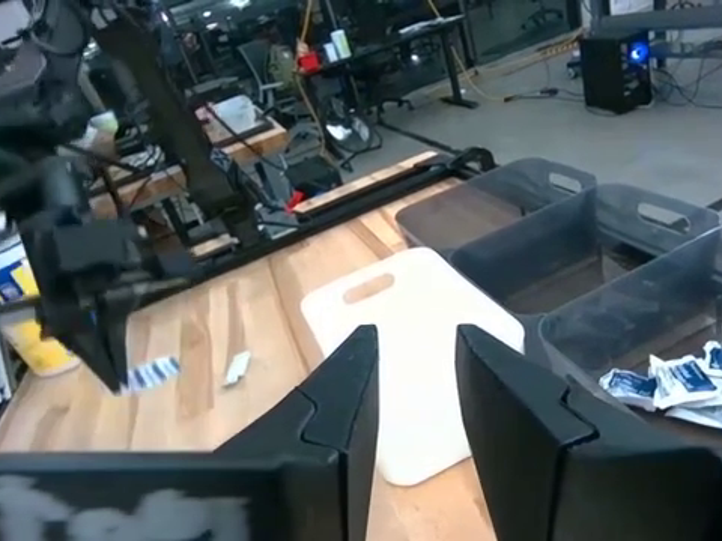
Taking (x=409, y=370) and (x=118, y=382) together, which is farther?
(x=409, y=370)

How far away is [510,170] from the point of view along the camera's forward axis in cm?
59.9

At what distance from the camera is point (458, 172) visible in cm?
83.3

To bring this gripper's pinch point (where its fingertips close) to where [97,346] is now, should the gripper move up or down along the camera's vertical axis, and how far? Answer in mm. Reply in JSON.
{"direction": "down", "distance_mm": 42}

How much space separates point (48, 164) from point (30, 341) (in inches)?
13.66

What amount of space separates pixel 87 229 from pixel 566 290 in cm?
42.8

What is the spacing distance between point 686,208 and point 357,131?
3665 millimetres

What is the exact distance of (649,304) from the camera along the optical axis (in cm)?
36.1

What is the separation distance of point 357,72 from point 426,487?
14.674 feet

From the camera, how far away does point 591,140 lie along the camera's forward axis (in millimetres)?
2983

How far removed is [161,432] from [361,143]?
11.751ft

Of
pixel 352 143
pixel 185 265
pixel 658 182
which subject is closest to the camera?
pixel 185 265

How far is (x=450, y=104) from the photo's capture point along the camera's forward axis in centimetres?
480.4

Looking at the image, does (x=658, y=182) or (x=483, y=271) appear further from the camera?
(x=658, y=182)

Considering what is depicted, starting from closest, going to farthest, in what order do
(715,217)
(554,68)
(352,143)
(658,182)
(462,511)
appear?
(462,511)
(715,217)
(658,182)
(352,143)
(554,68)

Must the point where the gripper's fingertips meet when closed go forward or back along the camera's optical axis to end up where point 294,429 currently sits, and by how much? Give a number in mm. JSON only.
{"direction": "back", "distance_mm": 46}

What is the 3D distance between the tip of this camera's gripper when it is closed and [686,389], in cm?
29.7

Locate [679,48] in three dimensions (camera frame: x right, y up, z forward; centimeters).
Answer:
(210.7, 147.0, 311.1)

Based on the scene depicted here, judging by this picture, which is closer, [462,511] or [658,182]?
[462,511]

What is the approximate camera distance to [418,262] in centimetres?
48.0

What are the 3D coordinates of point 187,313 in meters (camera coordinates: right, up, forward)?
(-0.248, -0.061, 0.710)

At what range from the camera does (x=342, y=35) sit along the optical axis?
3.96m

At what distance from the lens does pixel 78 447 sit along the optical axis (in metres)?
0.52

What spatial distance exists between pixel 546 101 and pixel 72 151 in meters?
4.18

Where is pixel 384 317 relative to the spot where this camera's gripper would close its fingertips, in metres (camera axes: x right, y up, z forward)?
(0.009, -0.029, 0.384)

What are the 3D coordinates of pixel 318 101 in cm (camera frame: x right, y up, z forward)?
(-34.8, 138.9, 401.6)

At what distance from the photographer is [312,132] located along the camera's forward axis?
389.3cm
